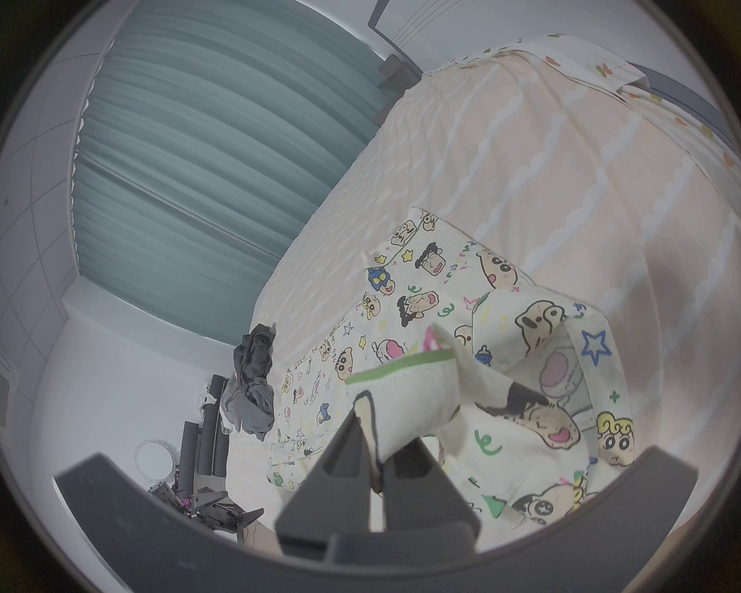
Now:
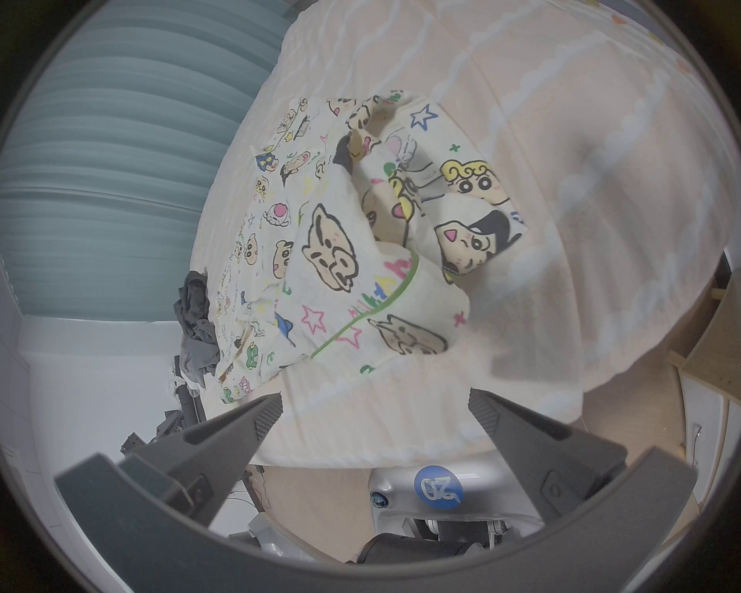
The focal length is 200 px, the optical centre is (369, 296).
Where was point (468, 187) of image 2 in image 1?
[611, 443]
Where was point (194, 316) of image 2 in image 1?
[253, 372]
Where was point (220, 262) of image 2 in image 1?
[296, 337]
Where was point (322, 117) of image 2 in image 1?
[470, 275]
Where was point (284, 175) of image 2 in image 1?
[405, 313]
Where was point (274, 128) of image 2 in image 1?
[382, 229]
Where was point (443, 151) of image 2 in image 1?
[604, 397]
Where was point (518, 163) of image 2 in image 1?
[652, 426]
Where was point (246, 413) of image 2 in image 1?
on the gripper
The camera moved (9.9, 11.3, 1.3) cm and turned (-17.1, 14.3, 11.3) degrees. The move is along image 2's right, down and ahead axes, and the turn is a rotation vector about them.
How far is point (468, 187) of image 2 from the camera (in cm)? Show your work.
Same point in image 1: (611, 443)
Lens distortion: too large to triangulate
Estimated depth ≈ 11.2 cm
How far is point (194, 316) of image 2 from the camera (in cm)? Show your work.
Same point in image 1: (253, 372)
Lens distortion: too large to triangulate
Estimated depth ≈ 56.5 cm
